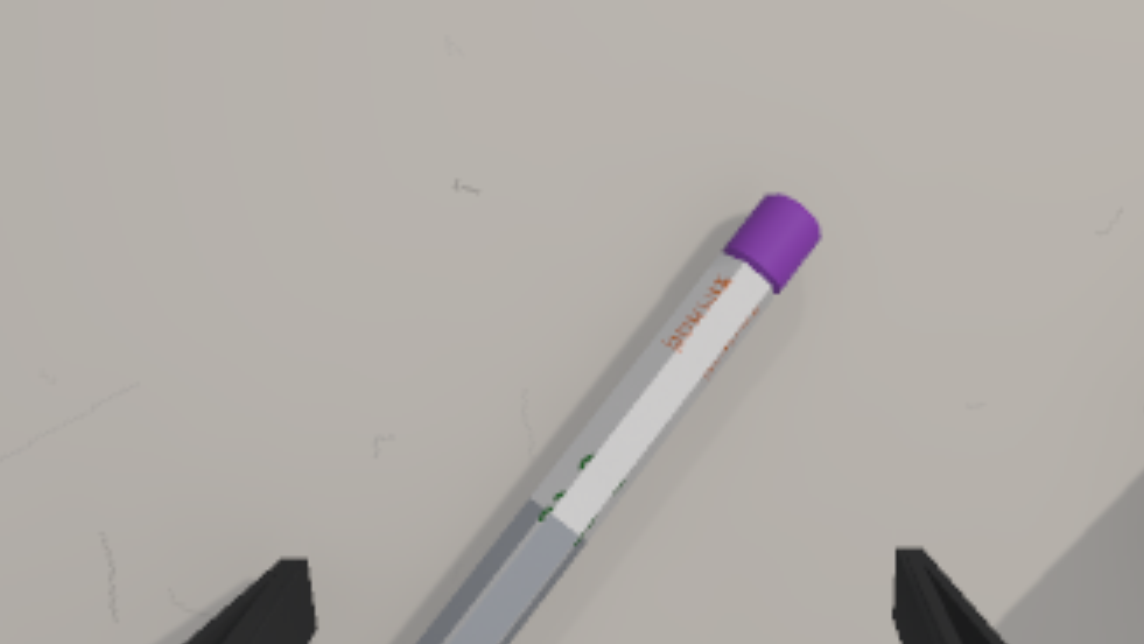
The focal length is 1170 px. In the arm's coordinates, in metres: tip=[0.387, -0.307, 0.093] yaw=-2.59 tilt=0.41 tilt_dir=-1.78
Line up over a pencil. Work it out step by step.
Pencil: pixel (551, 526)
Going straight down, the gripper lands at: (581, 569)
Error right in the picture ≈ -0.006 m
Error up in the picture ≈ 0.007 m
Picture right, in the arm's axes = (cos(yaw), sin(yaw)) = (cos(-2.59), sin(-2.59)) = (-0.852, -0.524)
Picture up, in the arm's axes = (-sin(yaw), cos(yaw)) = (0.524, -0.852)
Move = error right × picture right + error up × picture up = -0.006 × (-0.852, -0.524) + 0.007 × (0.524, -0.852) = (0.009, -0.003) m
Target = tip + move = (0.387, -0.307) + (0.009, -0.003) = (0.396, -0.310) m
Length of the move = √(0.009² + (-0.003)²) = 0.009 m
Lined up before moving (within 0.02 m)? 0.009 < 0.02, so yes
